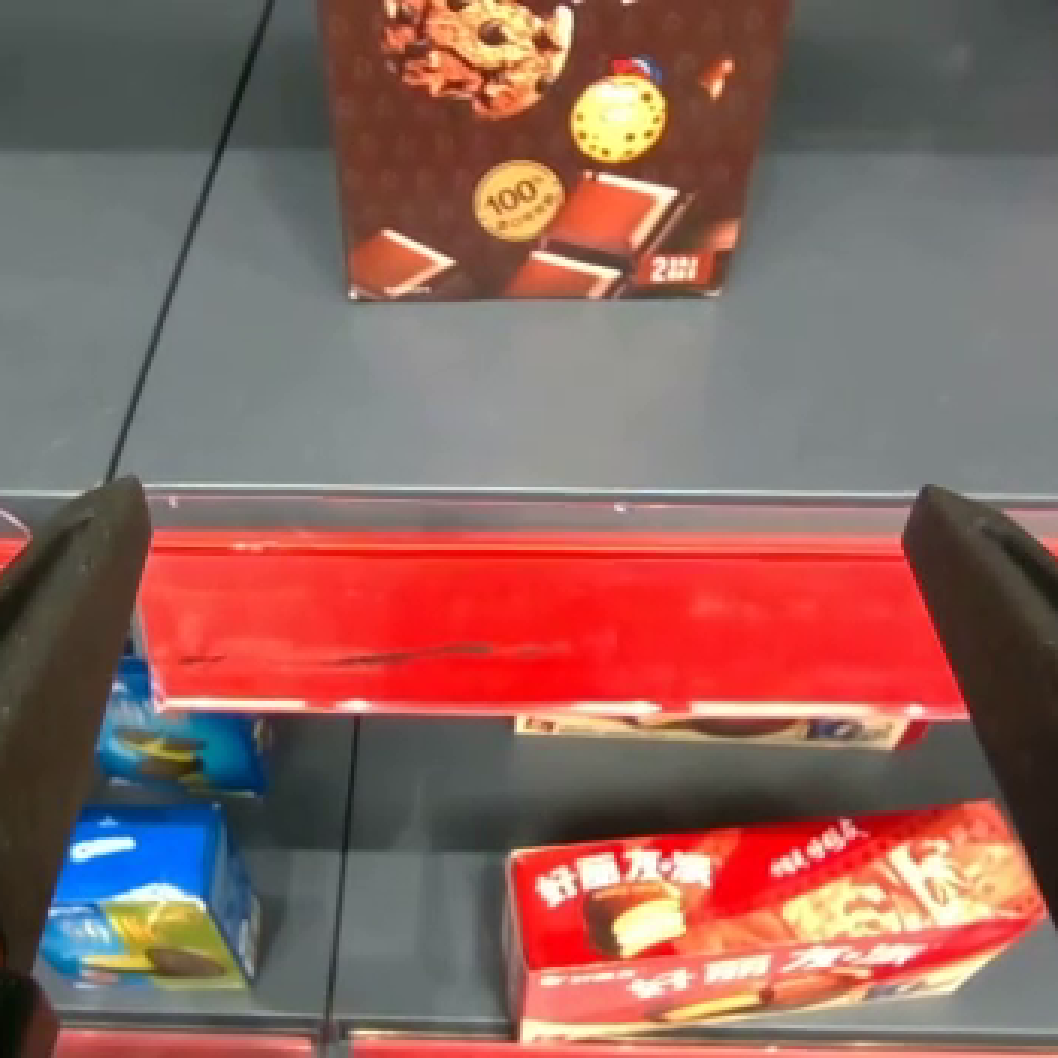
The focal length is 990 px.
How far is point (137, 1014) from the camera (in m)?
0.504
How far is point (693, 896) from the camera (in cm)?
43.1
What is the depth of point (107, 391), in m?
0.217
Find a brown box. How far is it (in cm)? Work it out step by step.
Pixel: (554, 137)
Edge pixels: (334, 151), (757, 151)
Size in pixels = 757 - 334 = 423 px
Physical size: about 8.8 cm
Distance = focal length * physical size / size in pixels = 990 * 8.8 / 423 = 20.6 cm
